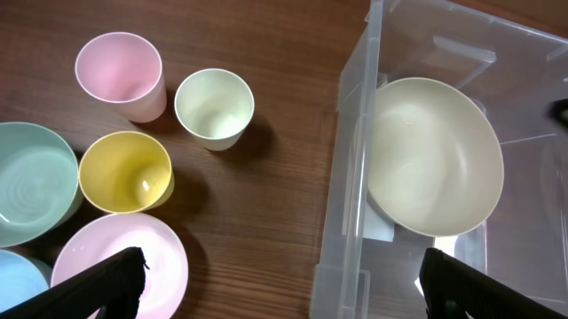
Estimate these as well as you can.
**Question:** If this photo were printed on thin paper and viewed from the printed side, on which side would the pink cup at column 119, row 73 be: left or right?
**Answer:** left

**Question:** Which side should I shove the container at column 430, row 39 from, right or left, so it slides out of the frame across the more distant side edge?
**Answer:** right

